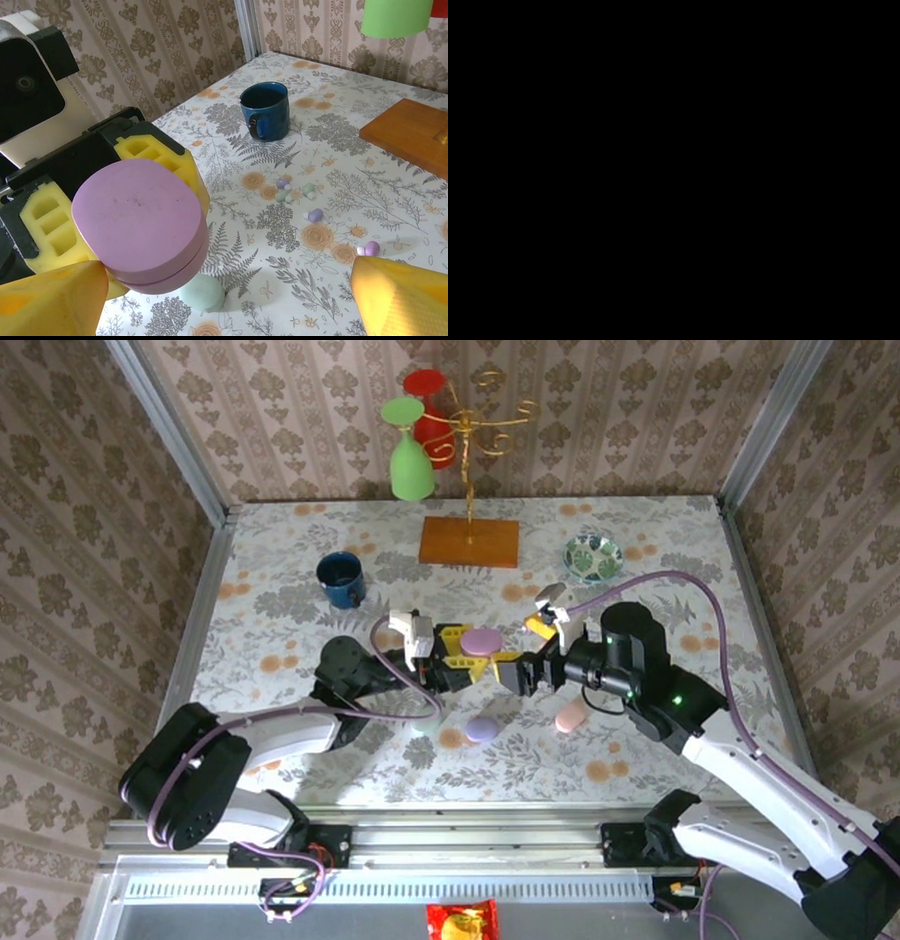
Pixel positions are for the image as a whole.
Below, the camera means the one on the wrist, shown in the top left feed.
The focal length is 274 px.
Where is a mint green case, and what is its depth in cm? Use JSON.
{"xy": [201, 292], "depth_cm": 33.7}
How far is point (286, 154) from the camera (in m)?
0.503
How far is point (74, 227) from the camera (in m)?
0.114
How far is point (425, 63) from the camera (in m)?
0.523
